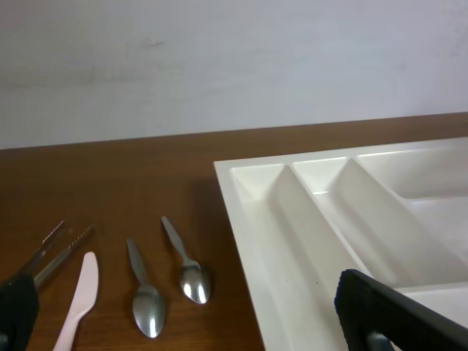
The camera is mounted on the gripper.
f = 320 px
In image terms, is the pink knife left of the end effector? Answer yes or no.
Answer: Yes
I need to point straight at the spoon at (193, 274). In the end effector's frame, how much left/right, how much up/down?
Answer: Aligning the claw with the spoon at (193, 274) in the gripper's frame takes 0.4 centimeters right and 14.4 centimeters down.
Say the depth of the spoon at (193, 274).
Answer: From where the picture was taken, the spoon at (193, 274) is about 30.1 centimeters away.
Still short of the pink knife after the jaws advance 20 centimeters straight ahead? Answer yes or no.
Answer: No
